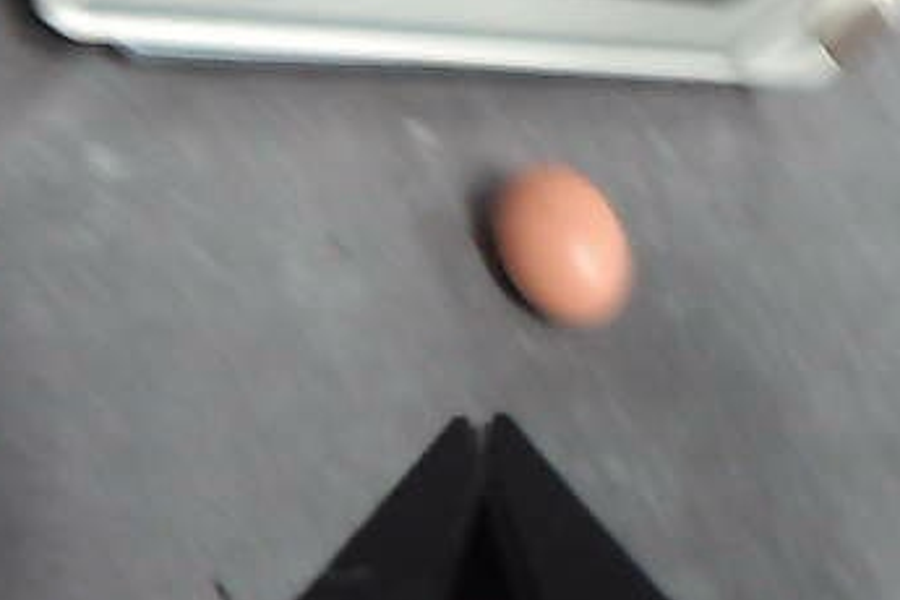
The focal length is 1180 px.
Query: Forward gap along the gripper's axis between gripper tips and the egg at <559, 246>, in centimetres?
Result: 27.0 centimetres
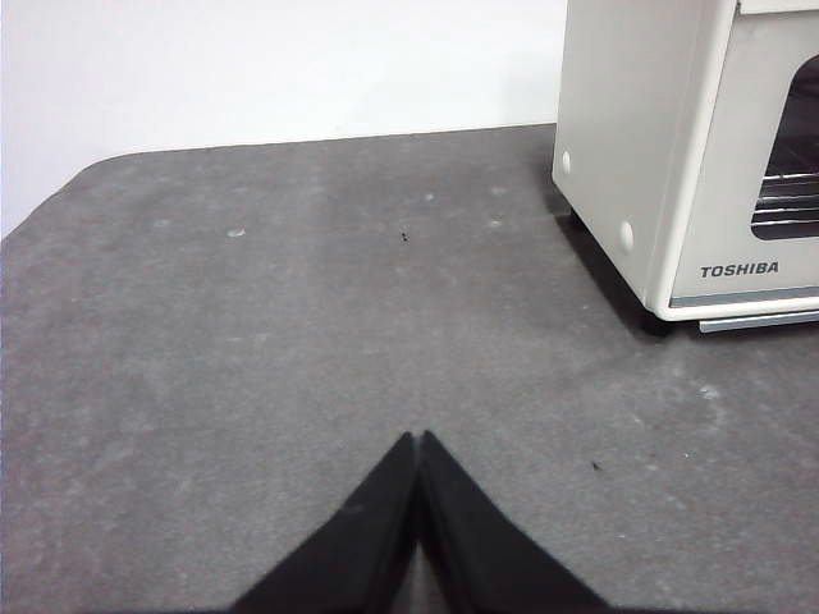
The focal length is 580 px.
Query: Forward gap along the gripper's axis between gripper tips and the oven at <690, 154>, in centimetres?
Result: 16.9 centimetres
